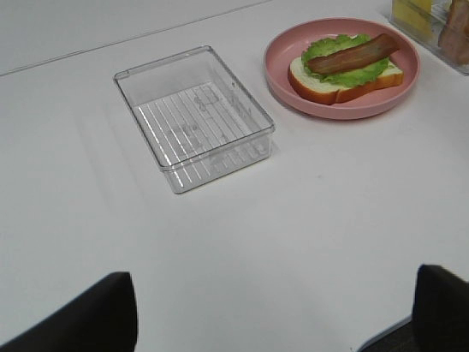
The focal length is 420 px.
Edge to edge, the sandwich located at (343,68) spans 13.6 centimeters.
